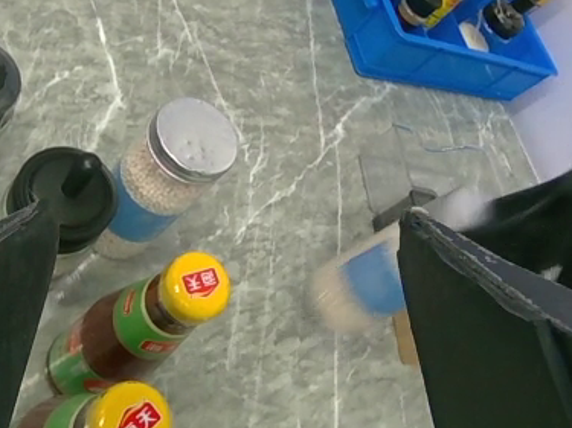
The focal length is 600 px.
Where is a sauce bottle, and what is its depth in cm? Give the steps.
Pixel: (131, 329)
Endpoints: (110, 294), (164, 358)
Size in the image = √((164 - 110)² + (358 - 294)²) = 84 px
Real size ≈ 4.6 cm
Depth = focal length · real size / size in the image = 600 · 4.6 / 84 = 32.9 cm
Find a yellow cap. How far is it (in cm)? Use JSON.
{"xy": [127, 421], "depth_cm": 23.1}
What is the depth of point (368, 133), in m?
0.710
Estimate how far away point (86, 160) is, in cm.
32.6
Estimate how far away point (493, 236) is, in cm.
34.6
